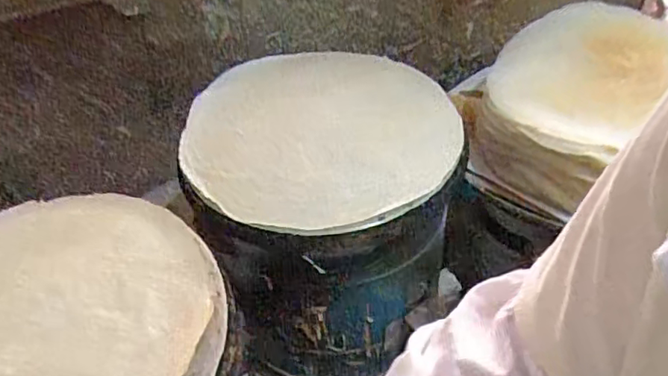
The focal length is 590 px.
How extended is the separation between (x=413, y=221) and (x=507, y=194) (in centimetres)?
25.1

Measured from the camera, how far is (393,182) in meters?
0.742

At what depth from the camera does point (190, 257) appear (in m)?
0.635

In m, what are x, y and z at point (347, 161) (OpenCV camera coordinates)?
(0.017, -0.034, 0.764)

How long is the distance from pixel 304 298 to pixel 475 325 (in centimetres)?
43.0

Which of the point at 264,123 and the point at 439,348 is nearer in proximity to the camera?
the point at 439,348

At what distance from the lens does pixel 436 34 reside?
118.5cm

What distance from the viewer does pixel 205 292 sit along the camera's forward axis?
1.966 feet

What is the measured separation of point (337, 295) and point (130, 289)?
0.944 feet

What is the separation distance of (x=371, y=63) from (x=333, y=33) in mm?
204

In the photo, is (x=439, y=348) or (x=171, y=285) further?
(x=171, y=285)

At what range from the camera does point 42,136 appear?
116.7cm

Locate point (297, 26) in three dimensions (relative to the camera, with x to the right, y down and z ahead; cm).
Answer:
(-6.7, -29.0, 106.6)

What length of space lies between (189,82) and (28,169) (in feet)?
1.378

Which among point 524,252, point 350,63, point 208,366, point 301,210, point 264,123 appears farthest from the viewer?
point 524,252

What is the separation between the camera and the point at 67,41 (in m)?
0.980

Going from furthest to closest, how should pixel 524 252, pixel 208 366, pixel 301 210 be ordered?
1. pixel 524 252
2. pixel 301 210
3. pixel 208 366

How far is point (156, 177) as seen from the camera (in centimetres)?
130.7

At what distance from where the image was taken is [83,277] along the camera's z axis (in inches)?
24.15

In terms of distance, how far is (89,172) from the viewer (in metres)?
1.267

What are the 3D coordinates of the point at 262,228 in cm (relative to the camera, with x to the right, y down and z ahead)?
(-8.6, 4.9, 69.8)

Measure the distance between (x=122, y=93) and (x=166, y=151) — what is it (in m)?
0.183

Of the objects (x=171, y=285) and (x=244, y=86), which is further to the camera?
(x=244, y=86)
